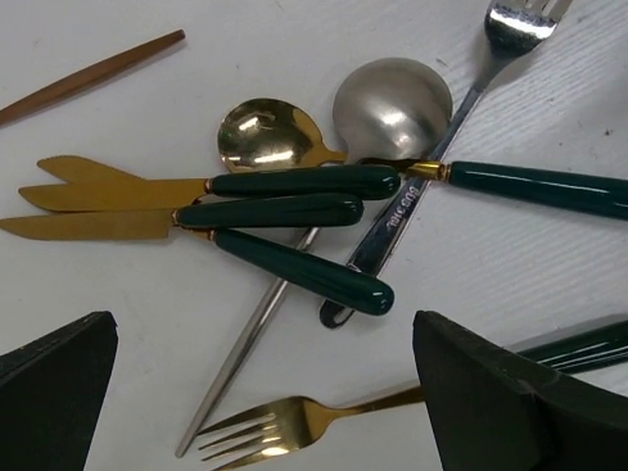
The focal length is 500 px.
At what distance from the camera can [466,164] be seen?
0.212 m

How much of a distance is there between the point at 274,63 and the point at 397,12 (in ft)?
0.194

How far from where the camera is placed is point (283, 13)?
9.48 inches

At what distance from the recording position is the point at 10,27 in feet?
0.881

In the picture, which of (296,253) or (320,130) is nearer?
(296,253)

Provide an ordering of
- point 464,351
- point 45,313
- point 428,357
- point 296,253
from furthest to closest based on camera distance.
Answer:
point 45,313
point 296,253
point 428,357
point 464,351

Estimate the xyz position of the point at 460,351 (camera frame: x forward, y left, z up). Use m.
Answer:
(0.112, -0.032, -0.026)

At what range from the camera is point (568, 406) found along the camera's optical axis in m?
0.077

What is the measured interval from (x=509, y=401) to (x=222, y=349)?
0.538ft

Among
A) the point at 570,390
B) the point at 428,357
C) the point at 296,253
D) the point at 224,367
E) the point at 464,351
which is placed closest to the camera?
the point at 570,390

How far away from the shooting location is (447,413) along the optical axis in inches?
4.76

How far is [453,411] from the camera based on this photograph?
0.383 ft

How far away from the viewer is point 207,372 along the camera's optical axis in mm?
231

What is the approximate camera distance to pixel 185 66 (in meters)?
0.248

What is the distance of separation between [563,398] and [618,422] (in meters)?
0.015

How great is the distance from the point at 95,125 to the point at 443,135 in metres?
0.171

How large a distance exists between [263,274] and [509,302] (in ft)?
0.347

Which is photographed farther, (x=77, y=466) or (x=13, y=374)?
(x=77, y=466)

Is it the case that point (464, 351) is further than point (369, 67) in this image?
No

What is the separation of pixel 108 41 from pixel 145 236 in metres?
0.105

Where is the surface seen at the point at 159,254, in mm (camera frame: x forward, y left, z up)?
(241, 75, -9)

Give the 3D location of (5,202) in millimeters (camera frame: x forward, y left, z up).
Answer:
(260, 166, 18)

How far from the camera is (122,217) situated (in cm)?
23.7
